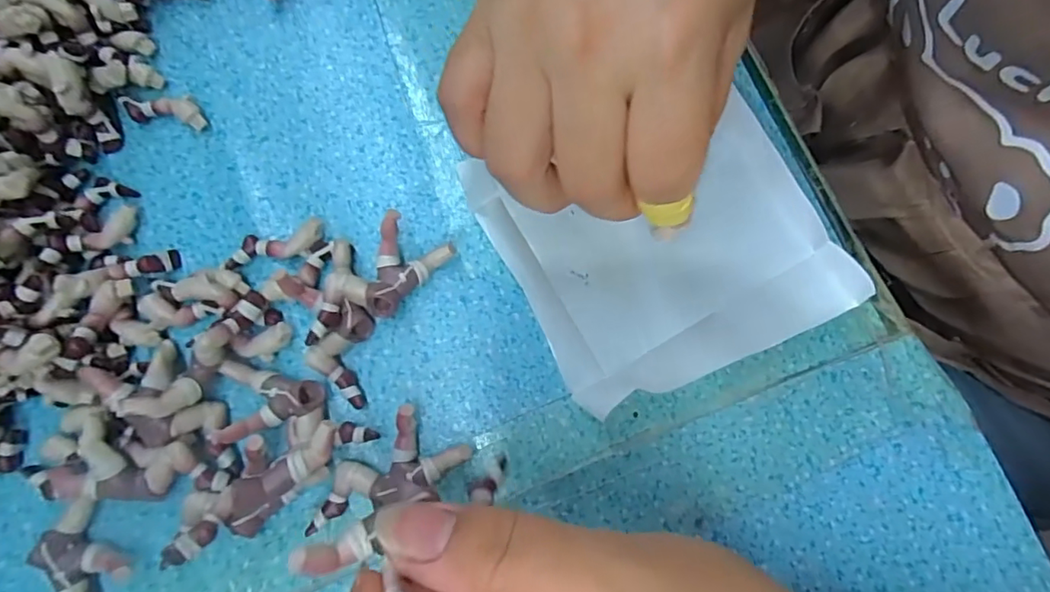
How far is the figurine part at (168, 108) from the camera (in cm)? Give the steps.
Endpoints: (118, 102), (205, 115)
Actual span: about 3.5 cm
Span in the image = sqrt((205 - 118)^2 + (115 - 102)^2) = 88 px
Focal length: about 550 px
Distance from the camera = focal length * actual span / span in the image = 550 * 3.5 / 88 = 21.9 cm
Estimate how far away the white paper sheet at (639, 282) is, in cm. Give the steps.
Endpoints: (525, 295), (795, 176)
Actual span: about 11.1 cm
Span in the image = sqrt((795 - 525)^2 + (295 - 176)^2) = 295 px
Distance from the camera = focal length * actual span / span in the image = 550 * 11.1 / 295 = 20.7 cm
